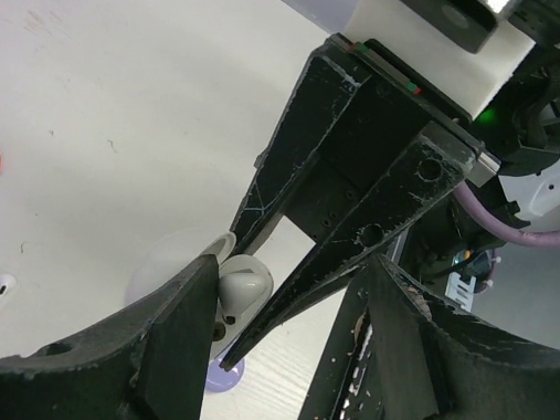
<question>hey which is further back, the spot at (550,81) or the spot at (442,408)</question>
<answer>The spot at (550,81) is further away.</answer>
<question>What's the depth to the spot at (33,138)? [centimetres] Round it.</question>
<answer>Approximately 44 centimeters.</answer>
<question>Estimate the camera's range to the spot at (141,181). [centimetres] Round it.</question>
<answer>Close to 46 centimeters.</answer>
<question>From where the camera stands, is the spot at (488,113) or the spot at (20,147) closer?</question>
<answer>The spot at (488,113) is in front.</answer>
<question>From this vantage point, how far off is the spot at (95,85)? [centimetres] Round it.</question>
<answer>Estimated at 49 centimeters.</answer>
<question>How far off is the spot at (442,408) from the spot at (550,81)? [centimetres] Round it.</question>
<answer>Straight line: 21 centimeters.</answer>
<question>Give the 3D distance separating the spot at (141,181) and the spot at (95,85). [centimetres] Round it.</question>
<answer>Estimated: 13 centimeters.</answer>
